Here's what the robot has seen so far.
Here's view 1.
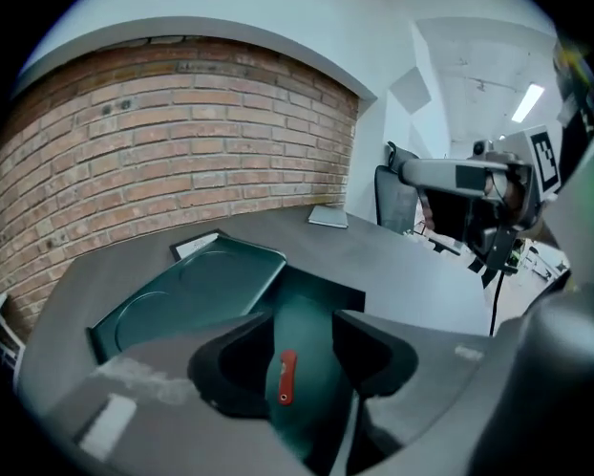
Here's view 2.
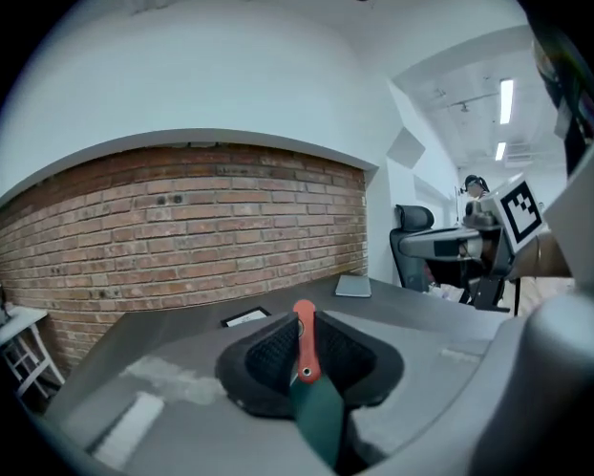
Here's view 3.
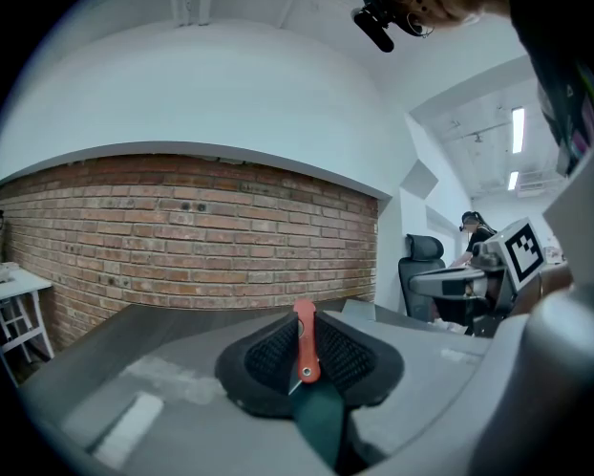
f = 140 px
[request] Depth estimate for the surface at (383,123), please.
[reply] The range from the camera to the surface at (383,123) is 85.1 centimeters.
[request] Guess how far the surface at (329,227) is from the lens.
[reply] Seen from the camera, the surface at (329,227) lies at a depth of 78.4 centimeters.
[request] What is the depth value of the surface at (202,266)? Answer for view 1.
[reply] The estimated depth of the surface at (202,266) from the camera is 18.7 centimeters.
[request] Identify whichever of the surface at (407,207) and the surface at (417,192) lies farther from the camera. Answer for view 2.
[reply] Checking the surface at (407,207) against the surface at (417,192), the farther from the camera turns out to be the surface at (417,192).
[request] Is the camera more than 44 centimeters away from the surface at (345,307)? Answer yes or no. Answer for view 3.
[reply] yes
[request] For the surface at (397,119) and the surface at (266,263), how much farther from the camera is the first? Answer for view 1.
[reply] Relative to the camera, the surface at (397,119) is deeper than the surface at (266,263) by 40.8 centimeters.
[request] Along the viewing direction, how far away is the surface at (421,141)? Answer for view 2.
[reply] Looking through the camera, the surface at (421,141) is about 70.4 centimeters away.
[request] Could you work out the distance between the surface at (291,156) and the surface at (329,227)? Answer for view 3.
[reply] The surface at (291,156) and the surface at (329,227) sit about 41.6 centimeters from each other.
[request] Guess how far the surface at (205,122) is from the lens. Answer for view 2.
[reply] The distance from the camera to the surface at (205,122) comes out to 38.2 centimeters.
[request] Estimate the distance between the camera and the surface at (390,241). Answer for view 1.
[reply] The photo places the surface at (390,241) at a depth of 44.6 centimeters.
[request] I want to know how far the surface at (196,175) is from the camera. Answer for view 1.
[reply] The depth of the surface at (196,175) is 41.5 centimeters.
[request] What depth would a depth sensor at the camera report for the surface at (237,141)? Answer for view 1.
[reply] The photo places the surface at (237,141) at a depth of 44.2 centimeters.
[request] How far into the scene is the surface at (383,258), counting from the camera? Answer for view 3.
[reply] Relative to the camera, the surface at (383,258) sits at a depth of 88.2 centimeters.
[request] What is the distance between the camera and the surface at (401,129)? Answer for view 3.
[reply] The surface at (401,129) lies at roughly 71.5 centimeters from the camera.
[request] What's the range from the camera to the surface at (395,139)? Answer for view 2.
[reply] Measured from the camera, the surface at (395,139) is 65.7 centimeters away.
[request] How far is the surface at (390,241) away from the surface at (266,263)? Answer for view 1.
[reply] The surface at (266,263) lies at a distance from the surface at (390,241) of about 44.0 centimeters.
